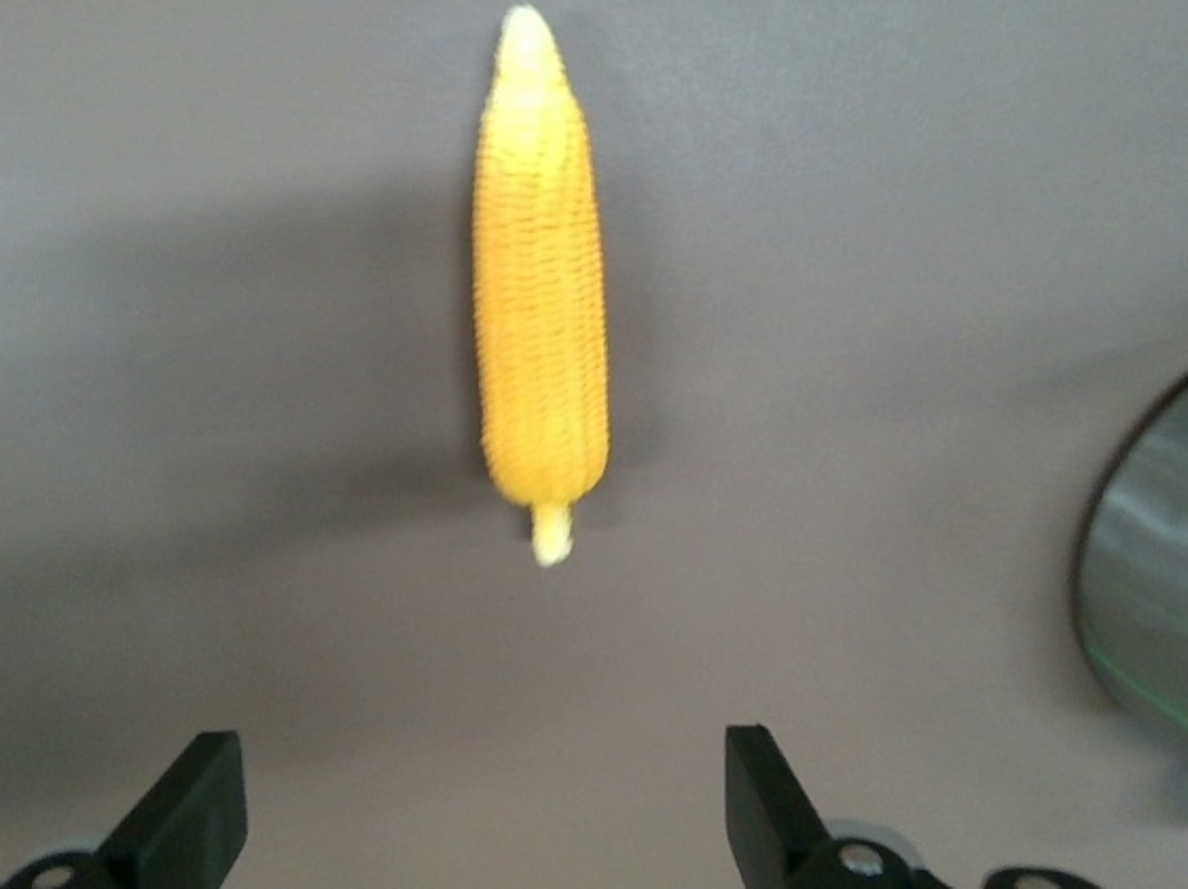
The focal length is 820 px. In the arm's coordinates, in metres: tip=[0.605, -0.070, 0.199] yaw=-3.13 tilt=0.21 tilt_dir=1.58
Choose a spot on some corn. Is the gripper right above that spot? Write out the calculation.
Corn: at (538, 236)
Where the gripper would land: (508, 465)
Gap right in the image ≈ 0.012 m
Gap up in the image ≈ 0.086 m
Image right, in the arm's axes = (cos(yaw), sin(yaw)) = (cos(-3.13), sin(-3.13)) = (-1.000, -0.012)
Image up, in the arm's axes = (-sin(yaw), cos(yaw)) = (0.012, -1.000)
Move = gap right × image right + gap up × image up = 0.012 × (-1.000, -0.012) + 0.086 × (0.012, -1.000) = (-0.011, -0.086) m
Goal = tip + move = (0.605, -0.070) + (-0.011, -0.086) = (0.594, -0.156) m
Distance to move = √((-0.011)² + (-0.086)²) = 0.087 m
Lined up (within 0.02 m)? 0.087 ≥ 0.02, so no
